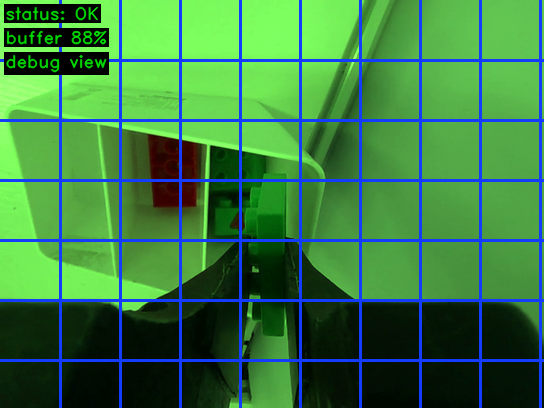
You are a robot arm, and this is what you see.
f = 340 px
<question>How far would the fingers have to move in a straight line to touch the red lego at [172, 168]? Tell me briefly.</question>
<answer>About 0.125 m straight-line.</answer>
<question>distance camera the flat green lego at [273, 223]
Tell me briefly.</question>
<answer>Looks like 0.123 m.</answer>
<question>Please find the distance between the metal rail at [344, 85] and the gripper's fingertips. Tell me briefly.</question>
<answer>0.171 m away.</answer>
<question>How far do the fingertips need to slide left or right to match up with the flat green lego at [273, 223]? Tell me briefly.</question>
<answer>Should be 0.003 m right.</answer>
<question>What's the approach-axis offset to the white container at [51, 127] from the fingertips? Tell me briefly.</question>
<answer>0.083 m forward.</answer>
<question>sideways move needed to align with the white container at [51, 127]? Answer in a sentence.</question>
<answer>That's 0.136 m left.</answer>
